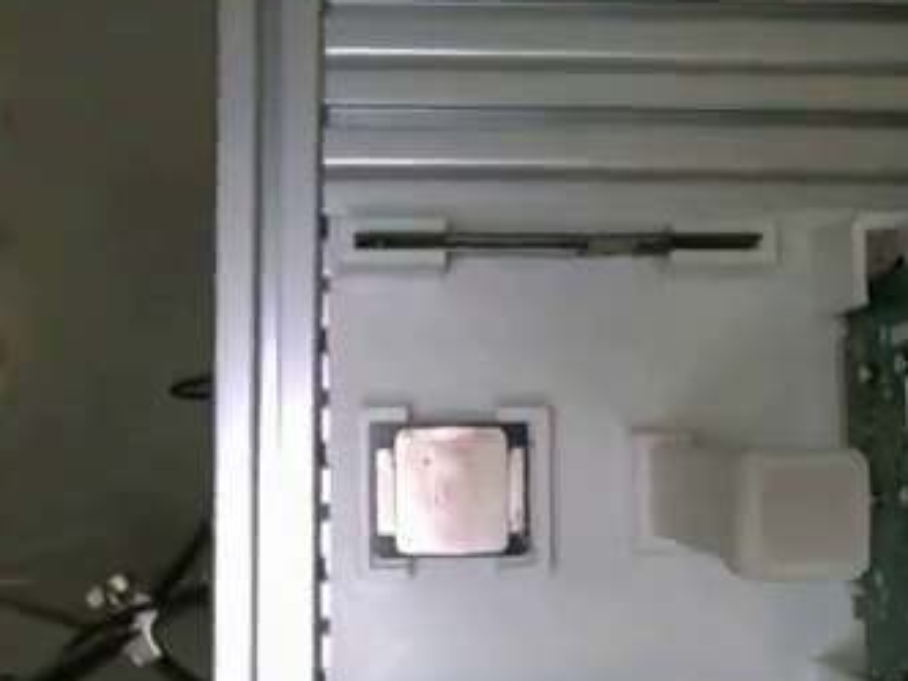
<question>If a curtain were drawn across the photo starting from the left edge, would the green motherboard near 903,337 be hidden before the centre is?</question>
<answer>No</answer>
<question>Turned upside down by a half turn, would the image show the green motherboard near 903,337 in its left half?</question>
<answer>Yes</answer>
